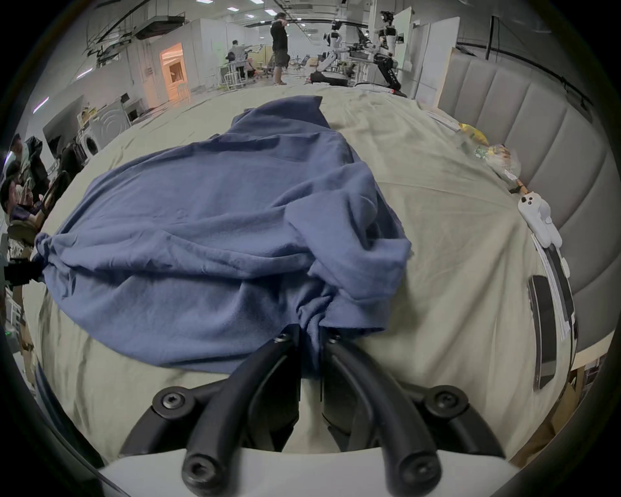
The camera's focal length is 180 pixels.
* **the point at x=266, y=107 camera depth:** 219 mm.
* **estimated depth of the point at x=418, y=131:** 307 mm.
* **est. distance the point at x=418, y=137 to the point at x=419, y=381:** 397 mm.
* **distance camera to the point at x=458, y=278:** 129 mm.
